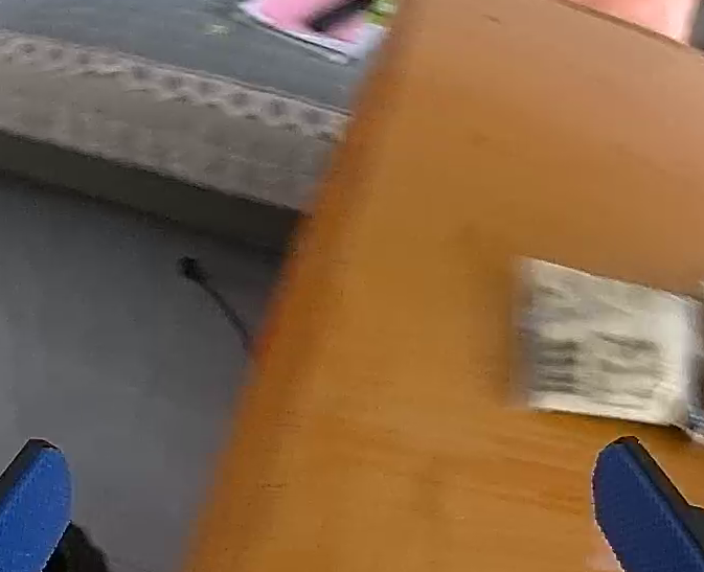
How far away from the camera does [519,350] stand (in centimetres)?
25.7

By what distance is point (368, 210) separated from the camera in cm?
29.6

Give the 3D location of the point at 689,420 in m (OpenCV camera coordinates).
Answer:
(0.136, 0.054, 0.231)

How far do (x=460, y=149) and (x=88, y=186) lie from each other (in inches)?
32.07

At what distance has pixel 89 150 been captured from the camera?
0.887 meters

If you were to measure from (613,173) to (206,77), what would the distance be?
23.67 inches

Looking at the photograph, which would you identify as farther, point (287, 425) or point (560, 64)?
point (560, 64)

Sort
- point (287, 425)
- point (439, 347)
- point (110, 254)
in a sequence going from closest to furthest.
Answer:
1. point (287, 425)
2. point (439, 347)
3. point (110, 254)

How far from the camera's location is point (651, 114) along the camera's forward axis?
1.370 ft

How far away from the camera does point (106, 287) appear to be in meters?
1.085

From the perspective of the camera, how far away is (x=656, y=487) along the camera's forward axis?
9.0 cm

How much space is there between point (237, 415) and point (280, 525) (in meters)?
0.043

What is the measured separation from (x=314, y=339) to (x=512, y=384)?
0.079m

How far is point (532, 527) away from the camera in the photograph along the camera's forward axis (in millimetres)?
207

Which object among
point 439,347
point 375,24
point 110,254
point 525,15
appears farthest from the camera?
point 110,254

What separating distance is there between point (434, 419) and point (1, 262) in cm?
109.2

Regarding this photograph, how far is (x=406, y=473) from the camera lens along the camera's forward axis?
21.3cm

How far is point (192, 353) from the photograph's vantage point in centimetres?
102.9

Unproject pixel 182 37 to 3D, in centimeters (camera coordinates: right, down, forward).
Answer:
(-24.2, -35.9, 86.0)

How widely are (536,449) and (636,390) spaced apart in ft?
0.156

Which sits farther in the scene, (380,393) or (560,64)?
(560,64)

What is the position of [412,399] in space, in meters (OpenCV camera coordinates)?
(0.022, 0.042, 0.233)

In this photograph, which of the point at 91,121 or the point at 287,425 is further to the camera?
the point at 91,121
